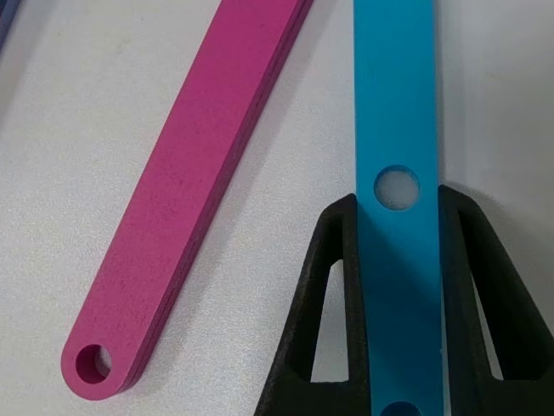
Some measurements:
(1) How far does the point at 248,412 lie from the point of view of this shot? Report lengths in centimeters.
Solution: 12.8 centimeters.
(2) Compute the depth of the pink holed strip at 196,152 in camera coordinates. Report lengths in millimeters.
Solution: 133 millimeters.
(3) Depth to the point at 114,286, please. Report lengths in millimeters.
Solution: 135 millimeters.
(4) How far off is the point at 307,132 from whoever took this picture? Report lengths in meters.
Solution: 0.133 meters.
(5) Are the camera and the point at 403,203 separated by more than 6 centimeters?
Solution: Yes.
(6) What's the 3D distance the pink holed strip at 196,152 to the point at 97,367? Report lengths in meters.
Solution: 0.058 meters.
